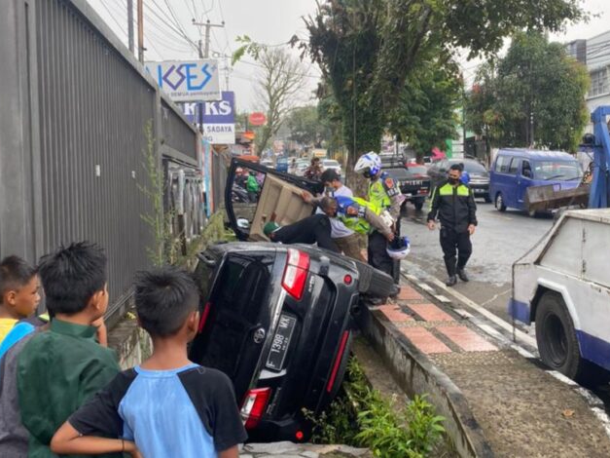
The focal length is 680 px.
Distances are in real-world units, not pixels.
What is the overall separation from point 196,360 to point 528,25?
39.8ft

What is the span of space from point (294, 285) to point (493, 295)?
538cm

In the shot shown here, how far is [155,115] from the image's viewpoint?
8.03 metres

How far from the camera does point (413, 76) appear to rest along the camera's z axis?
50.6 feet

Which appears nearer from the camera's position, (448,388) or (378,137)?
(448,388)

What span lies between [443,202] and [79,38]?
19.5 ft

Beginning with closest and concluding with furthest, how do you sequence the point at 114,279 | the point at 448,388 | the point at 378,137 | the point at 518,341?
the point at 448,388 → the point at 114,279 → the point at 518,341 → the point at 378,137

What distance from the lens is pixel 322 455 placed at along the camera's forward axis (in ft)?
13.7

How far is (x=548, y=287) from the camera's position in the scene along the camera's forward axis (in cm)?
566

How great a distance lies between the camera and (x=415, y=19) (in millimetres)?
13228

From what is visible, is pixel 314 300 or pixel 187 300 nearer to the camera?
pixel 187 300

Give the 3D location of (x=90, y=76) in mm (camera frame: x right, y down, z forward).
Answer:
(-1560, -1111, 4963)

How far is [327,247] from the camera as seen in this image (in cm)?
683

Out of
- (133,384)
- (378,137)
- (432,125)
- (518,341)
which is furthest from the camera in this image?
(432,125)

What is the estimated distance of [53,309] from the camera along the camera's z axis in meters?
2.35

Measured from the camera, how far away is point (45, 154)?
384cm

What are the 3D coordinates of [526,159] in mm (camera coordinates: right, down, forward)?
(6626, -2078, 20087)

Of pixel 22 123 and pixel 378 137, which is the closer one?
pixel 22 123

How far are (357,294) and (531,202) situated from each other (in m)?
12.2

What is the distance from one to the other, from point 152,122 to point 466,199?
14.3 ft

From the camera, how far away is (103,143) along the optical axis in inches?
210

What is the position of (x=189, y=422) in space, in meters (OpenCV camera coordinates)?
(-0.37, 0.62, 2.18)

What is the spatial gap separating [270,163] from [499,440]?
5443 cm
